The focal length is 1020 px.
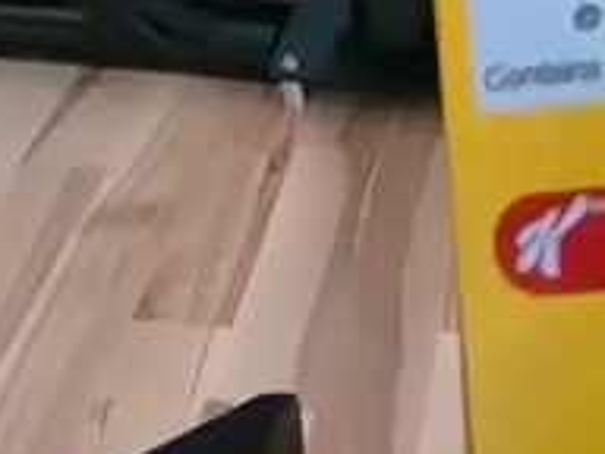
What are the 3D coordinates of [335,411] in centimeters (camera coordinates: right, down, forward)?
(1.5, 7.5, 42.3)

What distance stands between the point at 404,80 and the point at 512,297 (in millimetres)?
498

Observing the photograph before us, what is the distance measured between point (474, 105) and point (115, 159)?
1.616 ft

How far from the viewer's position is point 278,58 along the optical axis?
1.897ft

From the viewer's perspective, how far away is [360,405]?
424 mm

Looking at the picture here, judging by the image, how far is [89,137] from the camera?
0.572 meters

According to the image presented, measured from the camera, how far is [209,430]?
0.324ft

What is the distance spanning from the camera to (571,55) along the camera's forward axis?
0.242 feet

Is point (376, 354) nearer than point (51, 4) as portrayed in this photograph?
Yes

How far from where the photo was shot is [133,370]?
0.449 meters

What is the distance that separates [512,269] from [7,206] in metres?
0.485

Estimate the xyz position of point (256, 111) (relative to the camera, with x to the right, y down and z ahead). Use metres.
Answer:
(-0.021, -0.062, 0.577)

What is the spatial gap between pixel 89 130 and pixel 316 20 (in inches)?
5.32

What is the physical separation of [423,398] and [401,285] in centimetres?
6.6

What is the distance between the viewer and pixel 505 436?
0.237 feet

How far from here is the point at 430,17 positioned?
55.5 cm

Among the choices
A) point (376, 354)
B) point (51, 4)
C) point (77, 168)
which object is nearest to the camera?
point (376, 354)

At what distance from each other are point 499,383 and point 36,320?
423 millimetres

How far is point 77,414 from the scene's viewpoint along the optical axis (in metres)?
0.435

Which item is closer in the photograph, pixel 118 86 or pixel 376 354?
pixel 376 354

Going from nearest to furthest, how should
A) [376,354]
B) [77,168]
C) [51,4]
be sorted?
[376,354] < [77,168] < [51,4]

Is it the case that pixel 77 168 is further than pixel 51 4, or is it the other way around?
pixel 51 4

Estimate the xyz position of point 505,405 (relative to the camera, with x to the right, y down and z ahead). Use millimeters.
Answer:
(15, 13, 73)
